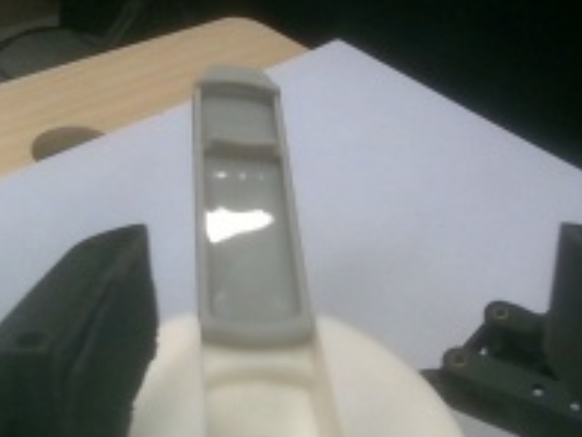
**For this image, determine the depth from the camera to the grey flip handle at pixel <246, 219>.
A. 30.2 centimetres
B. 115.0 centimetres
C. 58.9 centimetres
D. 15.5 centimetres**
D. 15.5 centimetres

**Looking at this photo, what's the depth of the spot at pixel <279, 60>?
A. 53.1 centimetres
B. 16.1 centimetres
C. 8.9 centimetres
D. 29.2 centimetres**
A. 53.1 centimetres

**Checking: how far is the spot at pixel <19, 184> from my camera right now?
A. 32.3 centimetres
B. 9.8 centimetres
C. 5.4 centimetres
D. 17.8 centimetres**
A. 32.3 centimetres

